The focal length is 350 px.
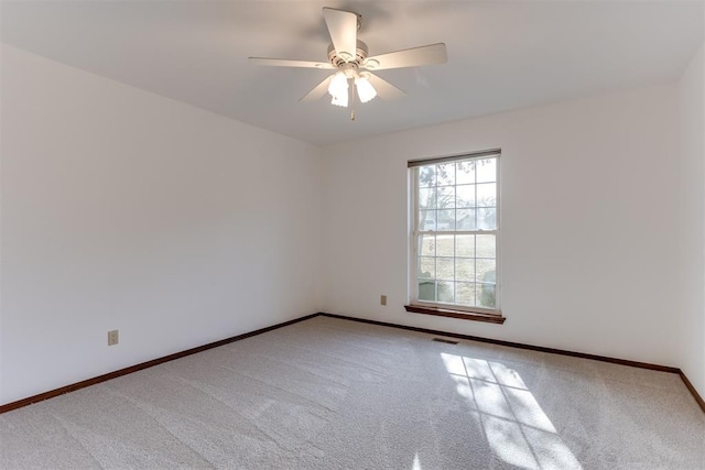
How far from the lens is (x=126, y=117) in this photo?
2.81 meters

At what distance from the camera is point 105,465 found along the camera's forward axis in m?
1.68

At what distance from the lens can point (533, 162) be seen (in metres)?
3.33

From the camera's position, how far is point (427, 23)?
2.01 meters

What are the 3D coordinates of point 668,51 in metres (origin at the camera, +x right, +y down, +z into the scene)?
(2.10, -1.22, 2.31)

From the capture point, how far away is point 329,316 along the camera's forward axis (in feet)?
15.3

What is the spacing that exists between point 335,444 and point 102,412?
4.91ft

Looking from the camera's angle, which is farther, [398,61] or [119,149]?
[119,149]

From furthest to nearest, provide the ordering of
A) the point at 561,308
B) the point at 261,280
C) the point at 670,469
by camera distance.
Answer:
the point at 261,280 > the point at 561,308 > the point at 670,469

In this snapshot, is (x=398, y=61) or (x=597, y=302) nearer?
(x=398, y=61)

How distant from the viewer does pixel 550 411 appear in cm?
216

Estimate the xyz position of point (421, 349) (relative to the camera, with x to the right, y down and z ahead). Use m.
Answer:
(0.66, 1.09, 3.32)

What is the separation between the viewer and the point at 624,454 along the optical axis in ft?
5.72

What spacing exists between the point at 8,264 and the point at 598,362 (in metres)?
4.46

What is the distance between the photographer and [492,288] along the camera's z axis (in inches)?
142

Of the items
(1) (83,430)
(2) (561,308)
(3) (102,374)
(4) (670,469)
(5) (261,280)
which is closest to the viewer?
(4) (670,469)

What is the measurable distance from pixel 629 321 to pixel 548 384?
3.48 feet

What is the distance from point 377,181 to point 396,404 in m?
2.69

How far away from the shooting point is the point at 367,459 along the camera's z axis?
5.64 feet

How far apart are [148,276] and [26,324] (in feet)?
2.66

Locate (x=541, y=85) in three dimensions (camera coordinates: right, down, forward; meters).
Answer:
(1.53, -1.21, 2.81)

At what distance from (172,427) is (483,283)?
118 inches

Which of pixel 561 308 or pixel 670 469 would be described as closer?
pixel 670 469
